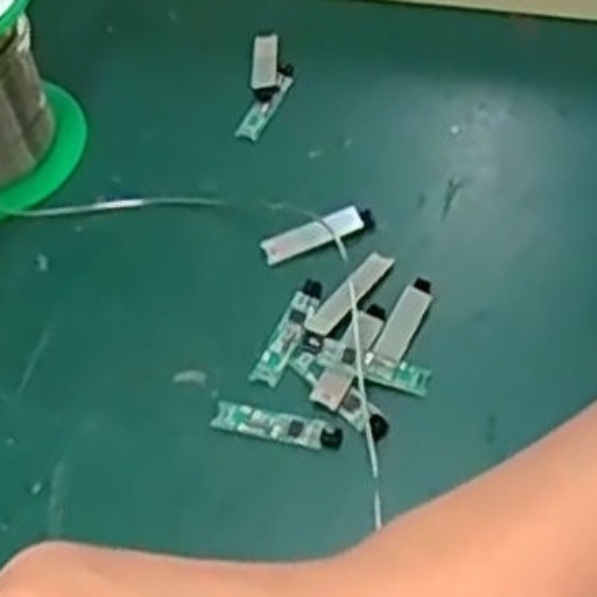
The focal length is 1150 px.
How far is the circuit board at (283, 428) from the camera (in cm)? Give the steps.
Edge pixels: (215, 415), (341, 439)
True size ≈ 3.6 cm
Size in the image = sqrt((341 - 215)^2 + (439 - 415)^2) = 128 px
Depth = focal length * true size / size in the image = 1150 * 3.6 / 128 = 32.3 cm
